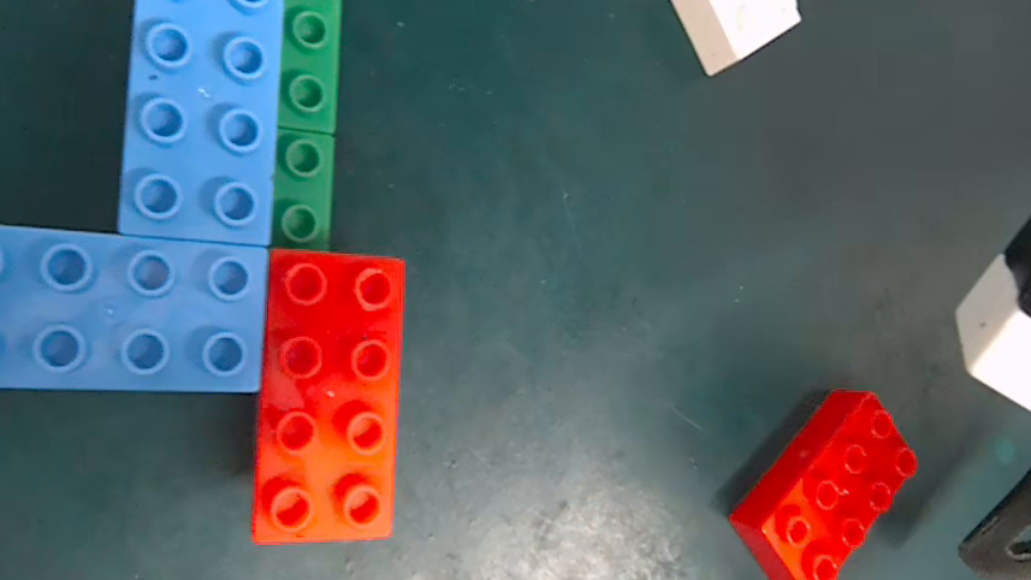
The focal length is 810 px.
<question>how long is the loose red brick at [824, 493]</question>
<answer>around 6.6 centimeters</answer>
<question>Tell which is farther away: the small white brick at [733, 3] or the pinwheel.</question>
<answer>That's the small white brick.</answer>
